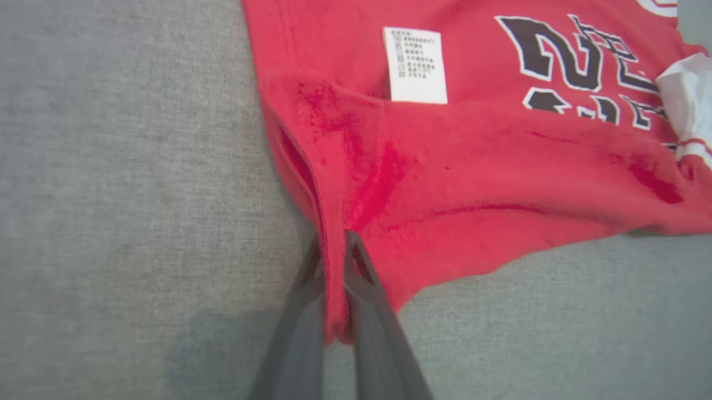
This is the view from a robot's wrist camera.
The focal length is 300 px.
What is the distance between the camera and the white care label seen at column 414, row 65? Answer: 0.136 m
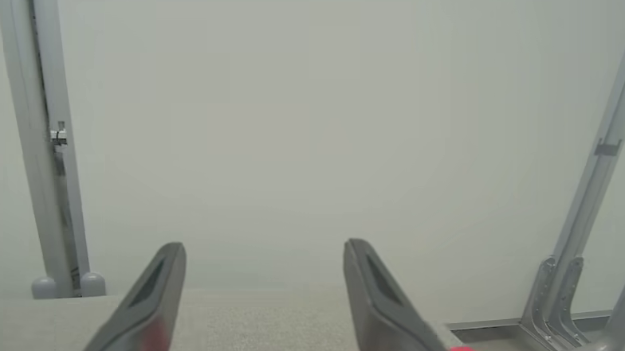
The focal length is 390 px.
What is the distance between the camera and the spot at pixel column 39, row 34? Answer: 0.527 m
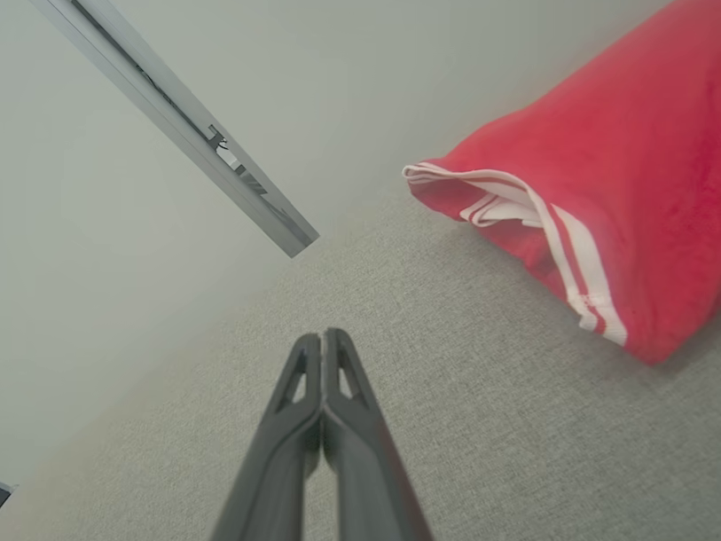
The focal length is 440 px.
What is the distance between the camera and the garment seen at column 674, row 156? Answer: 0.189 m
